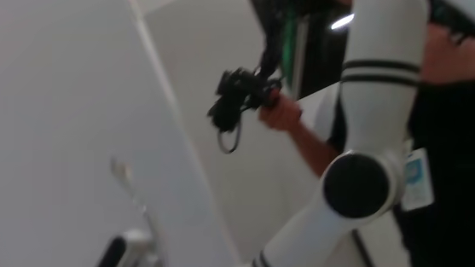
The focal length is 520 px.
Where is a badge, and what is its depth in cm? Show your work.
Position in the image: (419, 177)
Edges: (417, 149), (417, 208)
Apparent span = 208 - 149 = 59 px
Actual span ~ 10.9 cm
Depth = focal length * actual span / apparent span = 520 * 10.9 / 59 = 96.1 cm
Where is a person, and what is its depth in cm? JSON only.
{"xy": [454, 207], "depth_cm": 92.4}
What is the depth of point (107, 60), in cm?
89.8
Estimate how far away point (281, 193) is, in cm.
194.5
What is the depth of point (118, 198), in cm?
87.1
